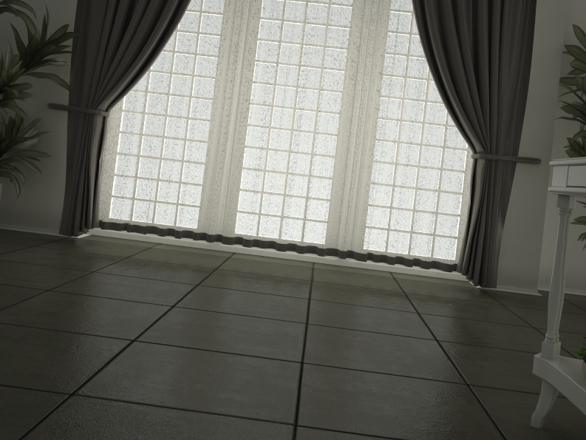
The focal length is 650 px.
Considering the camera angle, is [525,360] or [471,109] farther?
[471,109]

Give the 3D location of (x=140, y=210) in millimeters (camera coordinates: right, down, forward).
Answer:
(-1124, -73, 4811)

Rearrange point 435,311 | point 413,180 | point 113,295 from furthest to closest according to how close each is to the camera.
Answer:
1. point 413,180
2. point 435,311
3. point 113,295

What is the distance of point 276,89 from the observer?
472cm

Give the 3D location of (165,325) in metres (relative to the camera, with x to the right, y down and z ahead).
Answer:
(-0.51, 0.42, 2.68)

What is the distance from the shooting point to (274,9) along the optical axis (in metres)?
4.64

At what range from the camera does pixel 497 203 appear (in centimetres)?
450

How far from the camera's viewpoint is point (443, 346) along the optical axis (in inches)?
114

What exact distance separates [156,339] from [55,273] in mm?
1257

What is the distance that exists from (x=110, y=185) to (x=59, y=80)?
0.84 m

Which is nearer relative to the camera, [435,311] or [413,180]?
[435,311]

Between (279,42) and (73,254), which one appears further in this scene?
(279,42)

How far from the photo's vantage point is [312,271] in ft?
15.2

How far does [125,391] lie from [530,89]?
12.5 ft

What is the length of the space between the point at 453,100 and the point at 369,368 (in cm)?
254

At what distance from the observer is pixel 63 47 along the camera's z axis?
4.42 metres

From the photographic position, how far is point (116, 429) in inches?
64.9

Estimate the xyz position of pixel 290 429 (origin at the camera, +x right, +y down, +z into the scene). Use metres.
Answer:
(-0.01, 0.55, 1.78)

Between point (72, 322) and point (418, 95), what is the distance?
9.80ft

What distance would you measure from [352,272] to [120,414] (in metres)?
3.18

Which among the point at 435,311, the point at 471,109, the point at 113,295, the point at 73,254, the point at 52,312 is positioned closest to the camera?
the point at 52,312

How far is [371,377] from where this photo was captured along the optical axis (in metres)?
2.32

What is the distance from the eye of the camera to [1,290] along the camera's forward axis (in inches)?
116
